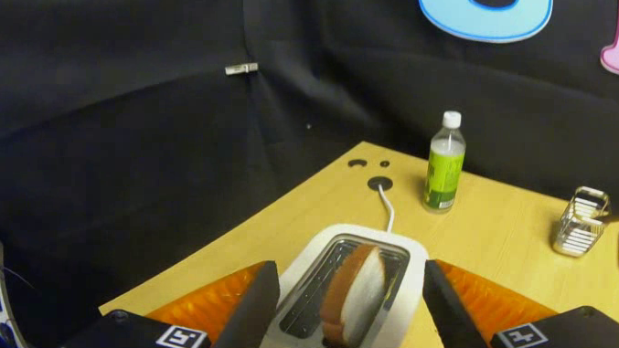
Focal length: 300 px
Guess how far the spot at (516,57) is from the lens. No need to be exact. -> 0.43 m
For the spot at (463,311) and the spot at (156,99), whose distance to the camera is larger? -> the spot at (156,99)
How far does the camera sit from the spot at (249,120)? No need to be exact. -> 0.89 m
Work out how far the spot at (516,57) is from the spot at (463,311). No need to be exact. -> 0.57 m
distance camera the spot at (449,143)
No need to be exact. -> 0.45 m
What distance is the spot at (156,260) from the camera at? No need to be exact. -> 0.80 m
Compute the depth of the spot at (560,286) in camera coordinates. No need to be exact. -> 0.31 m
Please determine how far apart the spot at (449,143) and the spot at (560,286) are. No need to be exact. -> 0.34 m
